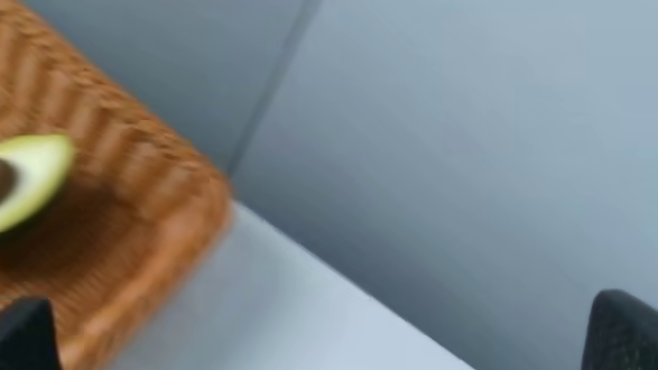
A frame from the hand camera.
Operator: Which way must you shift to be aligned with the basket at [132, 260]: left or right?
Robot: left
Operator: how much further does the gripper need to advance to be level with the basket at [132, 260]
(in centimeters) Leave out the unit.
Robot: 29.9
